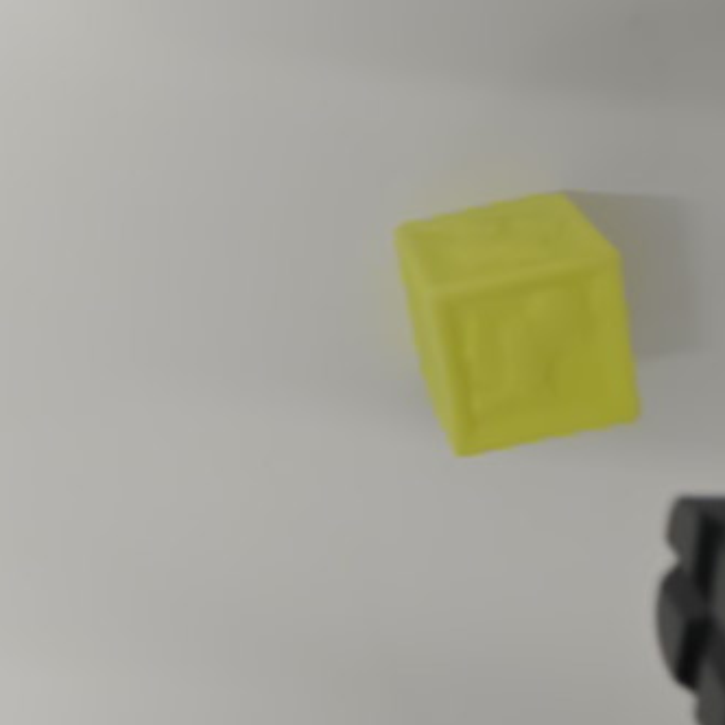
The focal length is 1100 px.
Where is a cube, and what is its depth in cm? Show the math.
Location: (516, 293)
Edge pixels: (497, 203), (545, 436)
Apparent size = √((545 - 497)² + (436 - 203)²) = 238 px
Real size ≈ 7.3 cm
Depth = focal length × real size / apparent size = 1100 × 7.3 / 238 = 33.7 cm
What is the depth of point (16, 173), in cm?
35.1
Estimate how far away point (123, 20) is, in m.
0.336
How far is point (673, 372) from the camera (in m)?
0.371
